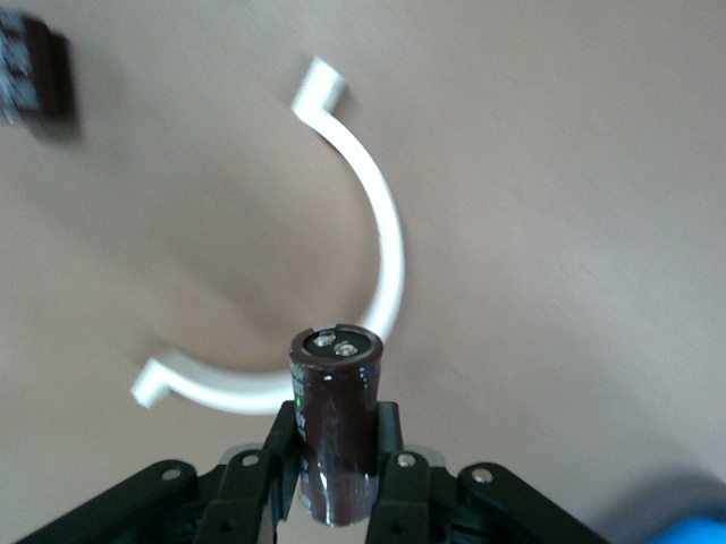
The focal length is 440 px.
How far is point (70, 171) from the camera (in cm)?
23.3
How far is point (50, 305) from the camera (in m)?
0.254
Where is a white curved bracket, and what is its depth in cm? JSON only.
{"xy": [172, 371], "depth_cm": 23.6}
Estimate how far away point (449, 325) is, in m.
0.237
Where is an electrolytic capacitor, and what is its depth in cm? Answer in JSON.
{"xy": [334, 357], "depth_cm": 13.1}
